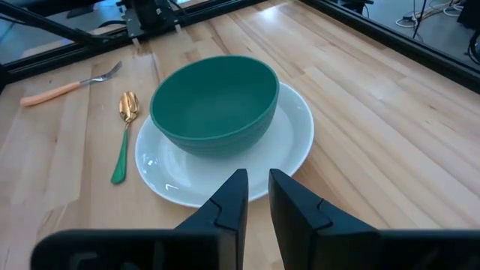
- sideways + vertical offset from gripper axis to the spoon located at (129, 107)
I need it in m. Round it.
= left by 0.19, down by 0.04
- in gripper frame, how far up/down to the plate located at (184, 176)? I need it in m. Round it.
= down by 0.09
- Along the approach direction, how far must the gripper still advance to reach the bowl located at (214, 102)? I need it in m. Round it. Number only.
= 0.25
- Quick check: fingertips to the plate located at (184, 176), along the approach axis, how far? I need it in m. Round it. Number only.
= 0.16
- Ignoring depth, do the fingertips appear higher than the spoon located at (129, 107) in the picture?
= no
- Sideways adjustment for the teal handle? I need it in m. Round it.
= left by 0.17
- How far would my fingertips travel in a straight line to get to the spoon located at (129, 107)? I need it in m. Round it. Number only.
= 0.35
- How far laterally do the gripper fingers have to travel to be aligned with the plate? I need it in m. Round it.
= left by 0.08
